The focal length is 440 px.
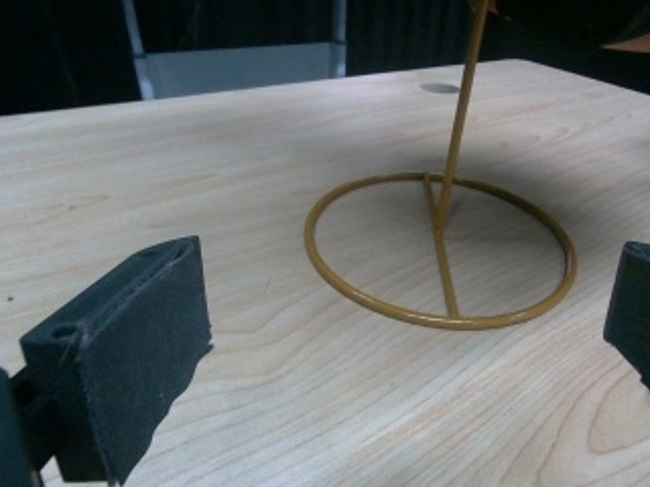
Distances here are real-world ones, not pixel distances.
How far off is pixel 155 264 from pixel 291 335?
0.125 metres

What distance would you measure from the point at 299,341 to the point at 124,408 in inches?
5.07

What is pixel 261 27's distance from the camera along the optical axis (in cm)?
192.8

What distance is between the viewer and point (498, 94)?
52.6 centimetres

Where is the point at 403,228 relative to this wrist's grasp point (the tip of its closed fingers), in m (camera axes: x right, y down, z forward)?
(0.029, -0.017, 0.161)

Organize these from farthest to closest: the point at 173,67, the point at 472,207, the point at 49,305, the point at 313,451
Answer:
1. the point at 173,67
2. the point at 472,207
3. the point at 49,305
4. the point at 313,451

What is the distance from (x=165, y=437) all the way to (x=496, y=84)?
1.846 ft

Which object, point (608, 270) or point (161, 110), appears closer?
point (608, 270)

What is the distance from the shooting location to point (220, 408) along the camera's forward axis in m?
0.170

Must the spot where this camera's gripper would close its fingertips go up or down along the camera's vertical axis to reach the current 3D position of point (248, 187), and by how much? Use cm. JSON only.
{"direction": "up", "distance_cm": 4.7}

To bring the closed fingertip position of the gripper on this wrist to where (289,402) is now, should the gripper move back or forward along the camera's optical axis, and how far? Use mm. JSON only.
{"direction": "forward", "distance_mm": 60}

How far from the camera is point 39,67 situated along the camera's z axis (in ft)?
4.761

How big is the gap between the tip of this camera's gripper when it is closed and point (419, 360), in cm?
8.9

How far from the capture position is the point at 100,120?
0.421m

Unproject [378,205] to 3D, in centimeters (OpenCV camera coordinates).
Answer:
(3.7, -2.5, 29.6)

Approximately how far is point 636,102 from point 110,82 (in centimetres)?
173.6

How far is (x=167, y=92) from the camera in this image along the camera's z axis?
164.7 cm

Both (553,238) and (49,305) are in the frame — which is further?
(553,238)

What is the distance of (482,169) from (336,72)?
1.643 m

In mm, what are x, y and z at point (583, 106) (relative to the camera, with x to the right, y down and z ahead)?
(306, -162, 493)

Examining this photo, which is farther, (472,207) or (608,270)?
(472,207)

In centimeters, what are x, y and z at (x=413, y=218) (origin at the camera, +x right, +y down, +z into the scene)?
(5.8, -1.6, 28.3)

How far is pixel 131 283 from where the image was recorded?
0.075 meters

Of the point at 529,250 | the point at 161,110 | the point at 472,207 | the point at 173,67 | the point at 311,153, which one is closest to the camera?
the point at 529,250

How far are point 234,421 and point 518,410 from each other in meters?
0.109

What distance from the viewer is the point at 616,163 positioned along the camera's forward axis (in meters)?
0.360

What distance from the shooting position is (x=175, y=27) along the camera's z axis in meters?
1.748
